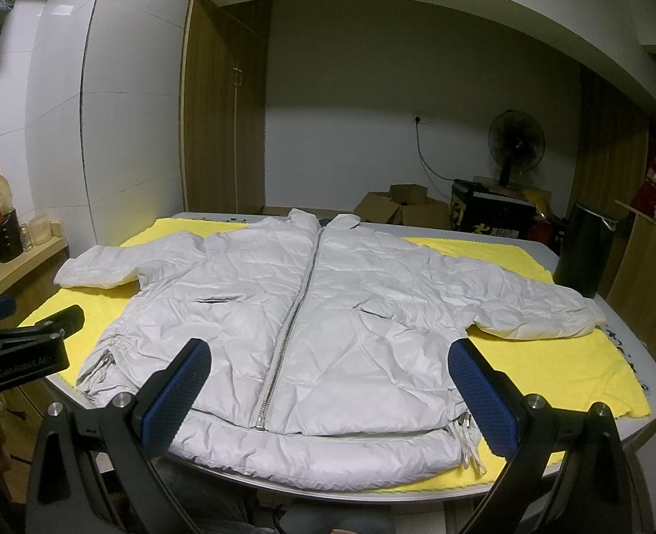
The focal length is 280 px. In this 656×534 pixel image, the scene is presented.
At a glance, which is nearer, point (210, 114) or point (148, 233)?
point (148, 233)

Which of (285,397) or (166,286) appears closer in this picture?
(285,397)

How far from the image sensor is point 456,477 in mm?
185

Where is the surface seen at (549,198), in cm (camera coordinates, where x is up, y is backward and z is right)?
(56.5, -178.6, 187.2)

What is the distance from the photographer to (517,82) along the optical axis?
4.724 ft

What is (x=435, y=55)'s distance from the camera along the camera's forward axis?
1489mm

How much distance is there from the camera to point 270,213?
210.6 cm

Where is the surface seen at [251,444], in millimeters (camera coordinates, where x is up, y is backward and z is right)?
(-154, -204, -66)

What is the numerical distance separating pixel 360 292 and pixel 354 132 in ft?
5.685

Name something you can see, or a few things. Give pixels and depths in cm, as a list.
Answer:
- jacket (313, 323): 34.3 cm
- yellow cloth (560, 369): 29.2 cm

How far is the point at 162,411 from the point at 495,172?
232.1 centimetres

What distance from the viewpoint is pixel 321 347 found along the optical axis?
12.11 inches

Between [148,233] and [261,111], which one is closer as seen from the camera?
[148,233]

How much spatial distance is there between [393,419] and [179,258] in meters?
0.474

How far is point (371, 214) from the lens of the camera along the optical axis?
1621 millimetres

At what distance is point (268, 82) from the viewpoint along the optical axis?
67.95 inches

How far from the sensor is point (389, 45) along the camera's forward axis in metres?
1.508

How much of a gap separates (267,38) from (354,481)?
2312 millimetres
